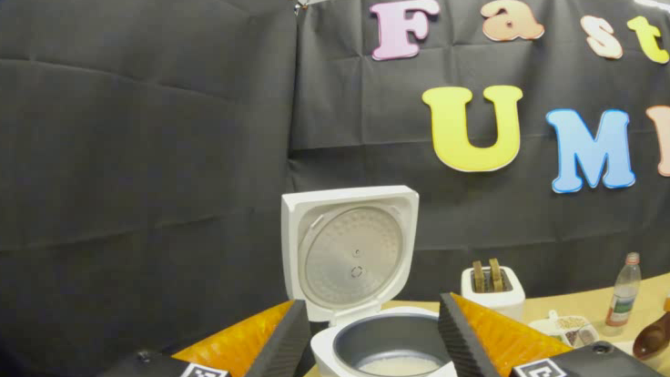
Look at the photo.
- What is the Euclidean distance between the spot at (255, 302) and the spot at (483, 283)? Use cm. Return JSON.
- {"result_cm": 73.1}
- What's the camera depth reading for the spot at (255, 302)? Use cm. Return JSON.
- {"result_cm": 91.3}
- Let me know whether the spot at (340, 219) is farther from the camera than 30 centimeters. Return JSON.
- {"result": true}
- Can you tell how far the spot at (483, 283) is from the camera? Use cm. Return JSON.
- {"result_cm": 57.9}
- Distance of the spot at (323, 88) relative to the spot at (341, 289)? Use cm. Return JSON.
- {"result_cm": 92.5}
